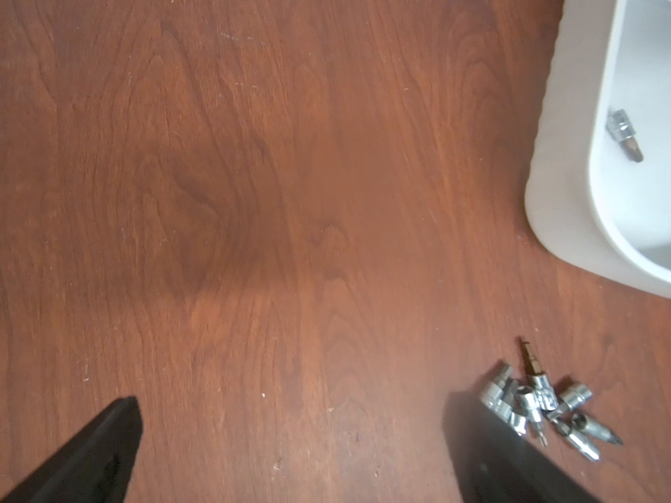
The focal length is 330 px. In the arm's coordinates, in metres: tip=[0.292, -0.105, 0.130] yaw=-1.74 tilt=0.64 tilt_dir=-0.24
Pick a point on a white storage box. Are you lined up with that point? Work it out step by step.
White storage box: pixel (663, 31)
Where the gripper would land if lowered straight down: (287, 333)
Offset right in the image ≈ 0.301 m
Offset up in the image ≈ 0.216 m
Image right, in the arm's axes = (cos(yaw), sin(yaw)) = (cos(-1.74), sin(-1.74)) = (-0.168, -0.986)
Image up, in the arm's axes = (-sin(yaw), cos(yaw)) = (0.986, -0.168)
Move = offset right × image right + offset up × image up = 0.301 × (-0.168, -0.986) + 0.216 × (0.986, -0.168) = (0.162, -0.333) m
Target = tip + move = (0.292, -0.105) + (0.162, -0.333) = (0.454, -0.438) m
Distance to move = √(0.162² + (-0.333)²) = 0.370 m
Lined up (within 0.02 m)? 0.370 ≥ 0.02, so no
